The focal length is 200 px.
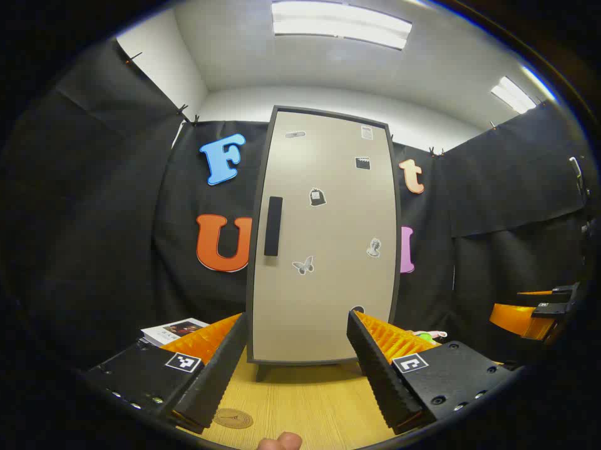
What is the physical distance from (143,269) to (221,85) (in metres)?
2.27

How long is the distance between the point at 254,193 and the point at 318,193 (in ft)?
1.74

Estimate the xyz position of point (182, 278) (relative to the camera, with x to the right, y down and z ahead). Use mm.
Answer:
(-554, 282, 793)

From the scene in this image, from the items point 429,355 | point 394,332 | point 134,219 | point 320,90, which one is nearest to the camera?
point 429,355

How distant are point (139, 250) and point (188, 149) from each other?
2.254ft

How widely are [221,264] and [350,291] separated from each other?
0.59 meters

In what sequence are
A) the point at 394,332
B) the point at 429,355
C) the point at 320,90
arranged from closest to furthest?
the point at 429,355
the point at 394,332
the point at 320,90

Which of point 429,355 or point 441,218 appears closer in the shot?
point 429,355

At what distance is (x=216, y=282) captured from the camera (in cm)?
80.3

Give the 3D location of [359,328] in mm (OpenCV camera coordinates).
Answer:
(41, 83, 120)

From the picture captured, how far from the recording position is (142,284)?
690 millimetres

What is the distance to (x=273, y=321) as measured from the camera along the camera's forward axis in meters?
0.42

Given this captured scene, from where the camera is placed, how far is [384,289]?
1.528 feet

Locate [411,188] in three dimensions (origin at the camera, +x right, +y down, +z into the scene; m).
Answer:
(0.673, -0.255, 1.068)

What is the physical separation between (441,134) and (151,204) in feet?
8.64

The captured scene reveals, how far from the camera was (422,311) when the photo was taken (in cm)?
87.6

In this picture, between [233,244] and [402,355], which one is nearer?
[402,355]

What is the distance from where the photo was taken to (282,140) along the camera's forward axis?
51.1 cm

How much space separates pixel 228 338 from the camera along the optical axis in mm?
104

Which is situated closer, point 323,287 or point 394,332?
point 394,332

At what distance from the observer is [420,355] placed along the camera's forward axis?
65 millimetres

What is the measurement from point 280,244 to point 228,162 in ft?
2.50

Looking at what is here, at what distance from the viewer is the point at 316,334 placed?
1.404ft
